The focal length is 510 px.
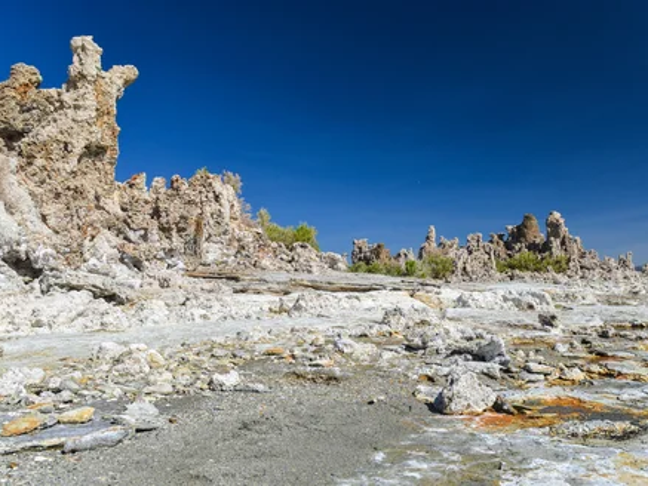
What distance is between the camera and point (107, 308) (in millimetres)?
13337

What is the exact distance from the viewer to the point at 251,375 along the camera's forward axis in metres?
7.51

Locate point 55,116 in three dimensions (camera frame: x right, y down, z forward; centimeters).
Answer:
(-1095, -519, 2168)

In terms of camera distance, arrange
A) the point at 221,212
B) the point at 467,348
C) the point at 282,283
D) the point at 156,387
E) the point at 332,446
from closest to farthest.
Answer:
the point at 332,446, the point at 156,387, the point at 467,348, the point at 282,283, the point at 221,212

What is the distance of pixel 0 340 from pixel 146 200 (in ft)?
49.1

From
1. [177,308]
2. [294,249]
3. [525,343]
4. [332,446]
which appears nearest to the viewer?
[332,446]

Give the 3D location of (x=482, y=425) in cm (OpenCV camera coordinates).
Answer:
(159, 184, 499)

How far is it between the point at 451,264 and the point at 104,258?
27.3 m

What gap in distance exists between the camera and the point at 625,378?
7.20 meters

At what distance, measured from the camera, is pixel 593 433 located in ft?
15.1

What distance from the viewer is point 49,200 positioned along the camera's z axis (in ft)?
67.8

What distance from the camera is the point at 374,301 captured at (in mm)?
17916

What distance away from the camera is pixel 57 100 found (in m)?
21.9

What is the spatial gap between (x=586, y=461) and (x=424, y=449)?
1.29 meters

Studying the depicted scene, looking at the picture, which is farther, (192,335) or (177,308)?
(177,308)

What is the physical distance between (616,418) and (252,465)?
3.84 m

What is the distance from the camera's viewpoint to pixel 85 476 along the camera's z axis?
12.7 ft

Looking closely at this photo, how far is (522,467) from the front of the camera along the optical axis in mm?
3828

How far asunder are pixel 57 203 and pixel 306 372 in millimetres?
17095

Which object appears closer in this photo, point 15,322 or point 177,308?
point 15,322

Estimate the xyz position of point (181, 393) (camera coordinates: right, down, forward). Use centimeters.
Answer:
(-174, 185, 638)

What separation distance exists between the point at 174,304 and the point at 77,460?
36.2ft

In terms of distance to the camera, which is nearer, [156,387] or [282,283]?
[156,387]
